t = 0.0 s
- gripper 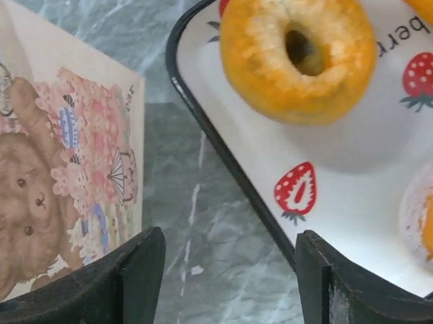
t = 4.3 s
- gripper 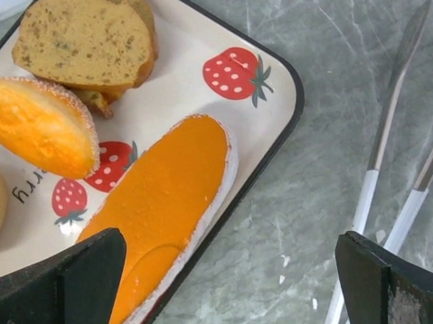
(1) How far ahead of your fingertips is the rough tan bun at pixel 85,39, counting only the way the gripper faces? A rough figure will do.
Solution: About 21 cm
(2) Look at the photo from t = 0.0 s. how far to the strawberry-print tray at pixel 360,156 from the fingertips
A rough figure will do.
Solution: About 16 cm
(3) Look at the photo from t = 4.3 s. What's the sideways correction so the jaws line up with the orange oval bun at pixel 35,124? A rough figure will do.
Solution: 15 cm left
